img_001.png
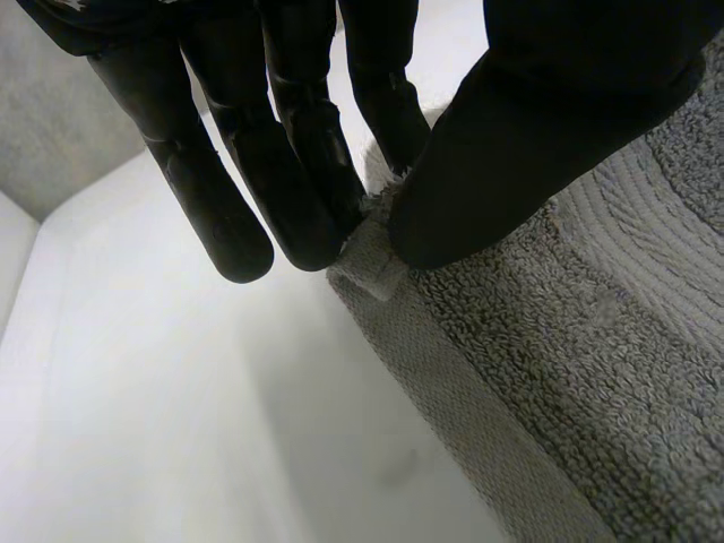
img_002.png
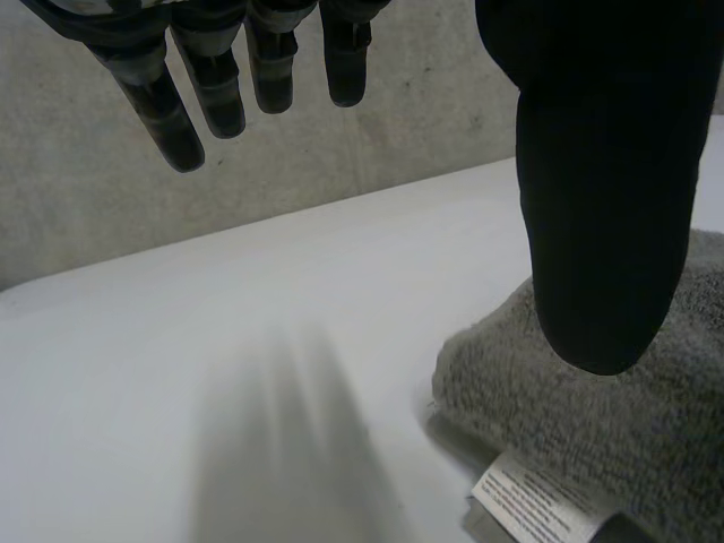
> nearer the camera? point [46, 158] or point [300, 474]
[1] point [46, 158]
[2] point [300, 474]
[2] point [300, 474]
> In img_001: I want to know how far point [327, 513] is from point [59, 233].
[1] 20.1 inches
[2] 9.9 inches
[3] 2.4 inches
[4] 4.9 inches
[1] 20.1 inches
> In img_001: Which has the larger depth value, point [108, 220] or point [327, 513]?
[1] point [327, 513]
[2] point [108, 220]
[2] point [108, 220]
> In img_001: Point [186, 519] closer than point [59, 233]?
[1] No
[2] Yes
[2] Yes
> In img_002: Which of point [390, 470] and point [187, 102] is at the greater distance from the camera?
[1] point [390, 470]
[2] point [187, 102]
[2] point [187, 102]
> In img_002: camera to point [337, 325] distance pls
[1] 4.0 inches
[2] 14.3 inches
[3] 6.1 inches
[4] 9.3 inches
[2] 14.3 inches
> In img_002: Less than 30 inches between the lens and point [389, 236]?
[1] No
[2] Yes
[2] Yes
